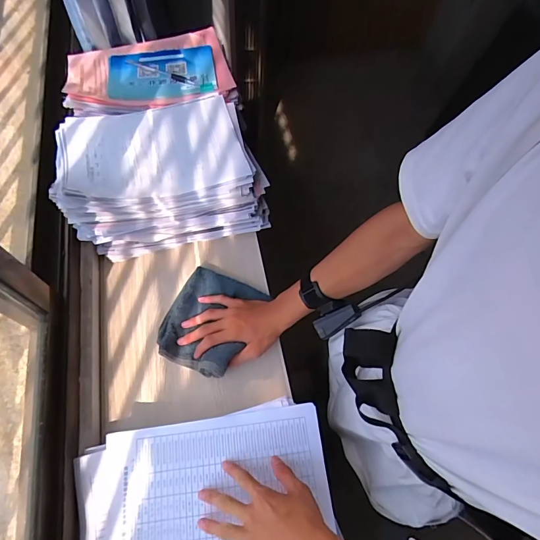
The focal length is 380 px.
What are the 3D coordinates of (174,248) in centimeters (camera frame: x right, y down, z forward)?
(-18.7, -4.2, 74.1)

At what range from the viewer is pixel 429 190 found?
0.403 metres

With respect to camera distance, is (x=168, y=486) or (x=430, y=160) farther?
(x=168, y=486)

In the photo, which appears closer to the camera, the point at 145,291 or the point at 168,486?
the point at 168,486

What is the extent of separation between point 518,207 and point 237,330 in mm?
430

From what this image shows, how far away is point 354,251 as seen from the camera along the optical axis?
0.509 meters

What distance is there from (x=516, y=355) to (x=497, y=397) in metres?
0.038

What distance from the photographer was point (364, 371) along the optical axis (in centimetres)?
57.5

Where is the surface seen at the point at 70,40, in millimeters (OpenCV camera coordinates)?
(-437, -504, 834)

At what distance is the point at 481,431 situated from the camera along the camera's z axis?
0.310 metres

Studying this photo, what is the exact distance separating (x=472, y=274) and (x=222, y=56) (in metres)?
0.797

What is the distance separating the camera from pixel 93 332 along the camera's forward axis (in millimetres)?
650

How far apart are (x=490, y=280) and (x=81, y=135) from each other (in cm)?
71.9

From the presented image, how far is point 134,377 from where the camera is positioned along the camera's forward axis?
0.630m

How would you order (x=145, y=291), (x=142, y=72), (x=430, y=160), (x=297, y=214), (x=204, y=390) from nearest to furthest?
1. (x=430, y=160)
2. (x=204, y=390)
3. (x=145, y=291)
4. (x=142, y=72)
5. (x=297, y=214)

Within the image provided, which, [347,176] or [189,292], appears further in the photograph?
[347,176]

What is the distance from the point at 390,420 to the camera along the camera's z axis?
47.0 cm

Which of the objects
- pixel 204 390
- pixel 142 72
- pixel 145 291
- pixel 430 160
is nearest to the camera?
pixel 430 160

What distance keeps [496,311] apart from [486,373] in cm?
5.1

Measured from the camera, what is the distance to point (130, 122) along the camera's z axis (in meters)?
0.730

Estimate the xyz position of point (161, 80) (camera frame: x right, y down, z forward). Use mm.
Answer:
(-226, -394, 791)

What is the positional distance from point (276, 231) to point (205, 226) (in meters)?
1.362

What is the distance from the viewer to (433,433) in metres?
0.386
